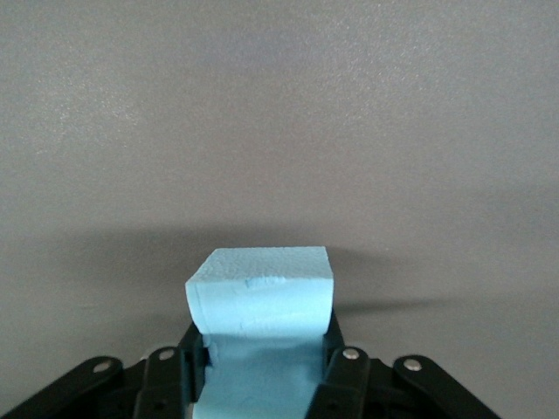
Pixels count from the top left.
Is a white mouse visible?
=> No
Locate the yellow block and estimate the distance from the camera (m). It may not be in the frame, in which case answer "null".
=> null
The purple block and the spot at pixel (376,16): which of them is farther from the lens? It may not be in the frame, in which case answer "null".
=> null
What's the additional depth of the spot at pixel (354,170) compared with the block located at (259,300)? Roughly is fine. It may not be in the frame, in which case answer "null".
=> Estimated 0.05 m.
